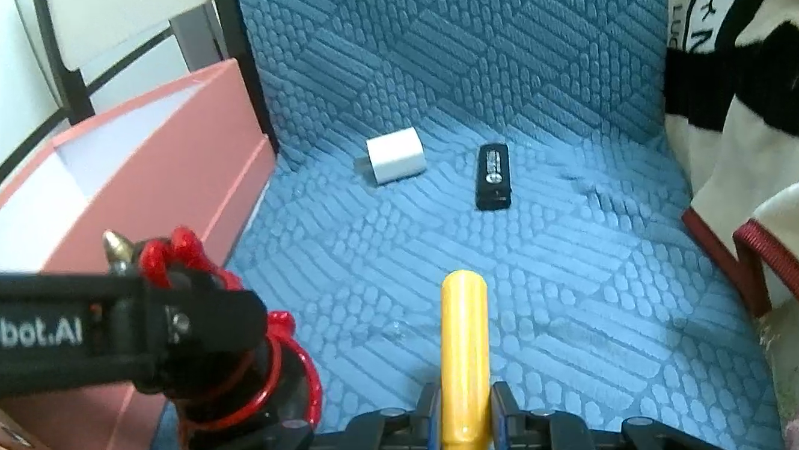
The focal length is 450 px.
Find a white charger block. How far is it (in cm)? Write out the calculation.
Pixel: (395, 156)
Edges: (369, 163), (422, 148)
Size in pixels = sqrt((422 - 369)^2 + (163 - 148)^2) = 55 px
True size: about 4.3 cm
Distance = focal length * true size / size in pixels = 450 * 4.3 / 55 = 35.2 cm
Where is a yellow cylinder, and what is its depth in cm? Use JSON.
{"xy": [466, 376], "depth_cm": 14.0}
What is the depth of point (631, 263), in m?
0.261
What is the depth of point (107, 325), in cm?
7.2
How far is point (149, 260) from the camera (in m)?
0.114
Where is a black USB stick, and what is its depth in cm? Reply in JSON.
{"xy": [492, 189], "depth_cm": 31.5}
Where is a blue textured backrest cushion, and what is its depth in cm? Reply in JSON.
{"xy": [529, 23], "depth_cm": 30.1}
